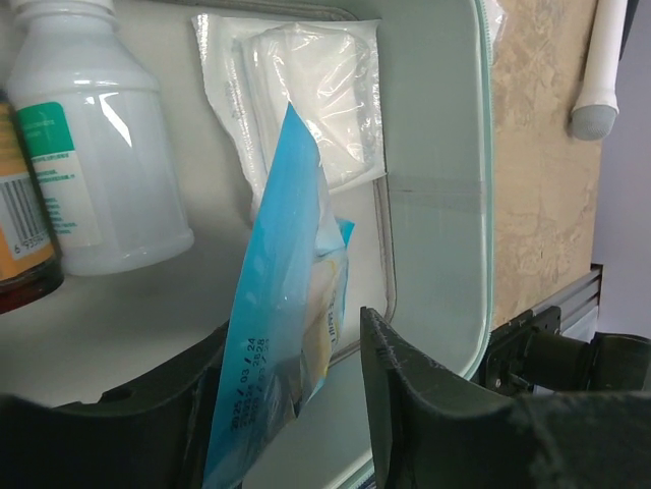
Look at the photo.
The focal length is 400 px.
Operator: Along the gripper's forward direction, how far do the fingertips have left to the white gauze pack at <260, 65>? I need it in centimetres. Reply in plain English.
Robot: The axial distance from the jaws to the white gauze pack at <260, 65> is 10.7 centimetres.
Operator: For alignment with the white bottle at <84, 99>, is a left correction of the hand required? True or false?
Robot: true
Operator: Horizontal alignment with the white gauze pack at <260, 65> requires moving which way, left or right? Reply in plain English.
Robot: Compared with the jaws, the white gauze pack at <260, 65> is off to the left.
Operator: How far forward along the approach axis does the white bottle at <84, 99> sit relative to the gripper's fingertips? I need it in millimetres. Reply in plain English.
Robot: Projected onto the approach axis, the distance from the fingertips to the white bottle at <84, 99> comes to 33 millimetres.
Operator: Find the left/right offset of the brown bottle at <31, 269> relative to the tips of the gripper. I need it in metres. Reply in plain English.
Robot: The left/right displacement of the brown bottle at <31, 269> relative to the tool tip is 0.082 metres to the left.
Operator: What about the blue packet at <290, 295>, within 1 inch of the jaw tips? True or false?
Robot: false
